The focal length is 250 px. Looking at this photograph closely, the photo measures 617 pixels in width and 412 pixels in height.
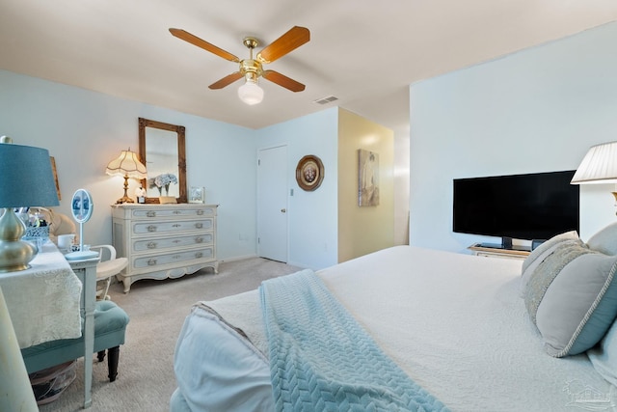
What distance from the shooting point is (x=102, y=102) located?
3.26 metres

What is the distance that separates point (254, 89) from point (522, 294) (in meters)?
2.10

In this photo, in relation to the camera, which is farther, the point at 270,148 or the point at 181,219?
the point at 270,148

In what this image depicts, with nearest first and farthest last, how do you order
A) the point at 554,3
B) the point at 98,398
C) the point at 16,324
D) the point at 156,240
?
1. the point at 16,324
2. the point at 98,398
3. the point at 554,3
4. the point at 156,240

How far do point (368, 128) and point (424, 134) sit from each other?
1537 mm

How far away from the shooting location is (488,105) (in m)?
2.57

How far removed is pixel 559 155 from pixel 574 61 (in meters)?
0.79

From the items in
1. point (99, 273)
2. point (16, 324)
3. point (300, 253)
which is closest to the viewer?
point (16, 324)

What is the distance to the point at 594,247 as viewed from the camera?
1.01 m

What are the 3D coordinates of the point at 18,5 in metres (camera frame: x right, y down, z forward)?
(-2.02, -1.40, 1.77)

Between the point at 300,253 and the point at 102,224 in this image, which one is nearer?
the point at 102,224

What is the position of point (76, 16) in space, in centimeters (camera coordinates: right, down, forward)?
(-173, -141, 190)

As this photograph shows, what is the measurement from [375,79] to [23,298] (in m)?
3.26

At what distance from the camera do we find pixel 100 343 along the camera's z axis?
1488mm

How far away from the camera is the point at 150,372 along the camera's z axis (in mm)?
1605

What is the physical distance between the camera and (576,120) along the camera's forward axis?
2.15m

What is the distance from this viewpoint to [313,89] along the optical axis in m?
3.16

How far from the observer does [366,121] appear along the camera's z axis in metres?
4.35

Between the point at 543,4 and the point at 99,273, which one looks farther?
the point at 99,273

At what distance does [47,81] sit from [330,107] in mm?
3415

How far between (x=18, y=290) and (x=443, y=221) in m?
3.27

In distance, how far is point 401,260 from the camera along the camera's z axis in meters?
1.76

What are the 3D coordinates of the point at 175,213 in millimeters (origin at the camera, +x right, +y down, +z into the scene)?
(-1766, 103, 3391)
